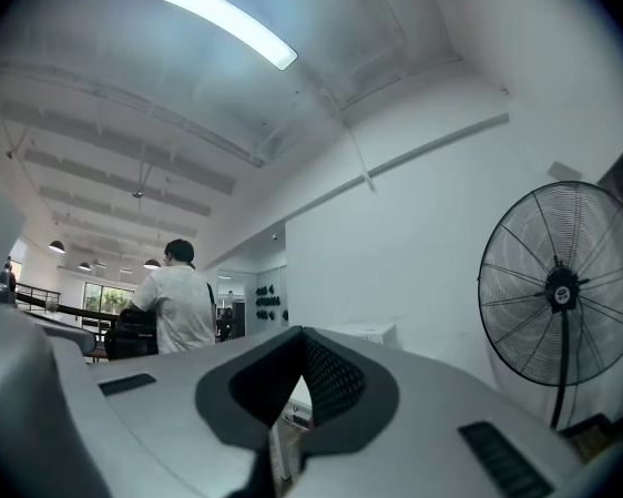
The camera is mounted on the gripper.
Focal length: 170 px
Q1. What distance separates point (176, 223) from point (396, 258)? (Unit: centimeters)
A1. 548.1 centimeters.

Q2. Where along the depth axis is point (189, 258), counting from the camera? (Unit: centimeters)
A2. 105.7 centimeters.

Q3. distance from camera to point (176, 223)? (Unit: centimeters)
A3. 406.2 centimeters.

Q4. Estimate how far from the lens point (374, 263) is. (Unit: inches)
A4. 44.2 inches.

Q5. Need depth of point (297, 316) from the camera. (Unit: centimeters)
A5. 146.8 centimeters.

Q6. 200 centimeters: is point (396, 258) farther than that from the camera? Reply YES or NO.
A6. NO.

